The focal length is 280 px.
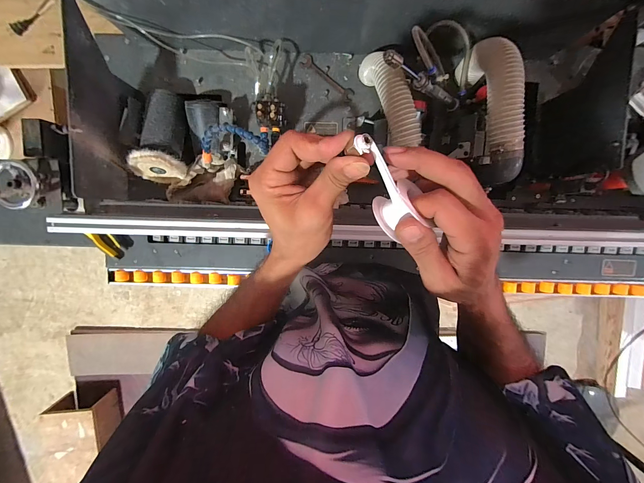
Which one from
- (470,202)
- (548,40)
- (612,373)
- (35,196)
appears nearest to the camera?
(470,202)

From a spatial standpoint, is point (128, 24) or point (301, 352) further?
point (128, 24)

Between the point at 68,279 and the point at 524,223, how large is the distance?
203.1cm

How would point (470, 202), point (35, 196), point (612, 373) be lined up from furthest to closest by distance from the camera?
1. point (612, 373)
2. point (35, 196)
3. point (470, 202)

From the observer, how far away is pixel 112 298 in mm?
1460

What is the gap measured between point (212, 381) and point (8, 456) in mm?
2487

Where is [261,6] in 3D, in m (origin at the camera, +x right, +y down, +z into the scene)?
(-0.116, -0.446, 0.529)

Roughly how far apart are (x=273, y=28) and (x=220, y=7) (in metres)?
0.104

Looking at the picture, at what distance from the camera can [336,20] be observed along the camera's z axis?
1.916 feet

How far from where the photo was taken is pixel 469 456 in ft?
0.598

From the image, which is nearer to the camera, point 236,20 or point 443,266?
point 443,266

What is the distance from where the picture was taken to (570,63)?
60.3 cm

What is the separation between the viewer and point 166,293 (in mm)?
1461

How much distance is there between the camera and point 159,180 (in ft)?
2.002

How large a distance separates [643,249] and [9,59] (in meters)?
1.662

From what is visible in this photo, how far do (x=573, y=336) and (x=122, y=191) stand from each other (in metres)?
2.043

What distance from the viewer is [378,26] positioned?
592mm

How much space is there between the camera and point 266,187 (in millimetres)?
229

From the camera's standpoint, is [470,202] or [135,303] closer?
[470,202]

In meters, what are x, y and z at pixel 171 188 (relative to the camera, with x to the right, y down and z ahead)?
(-0.328, -0.116, 0.606)

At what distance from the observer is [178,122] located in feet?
1.927

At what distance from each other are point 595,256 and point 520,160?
0.402 meters

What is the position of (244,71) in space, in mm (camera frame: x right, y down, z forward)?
(-173, -378, 619)
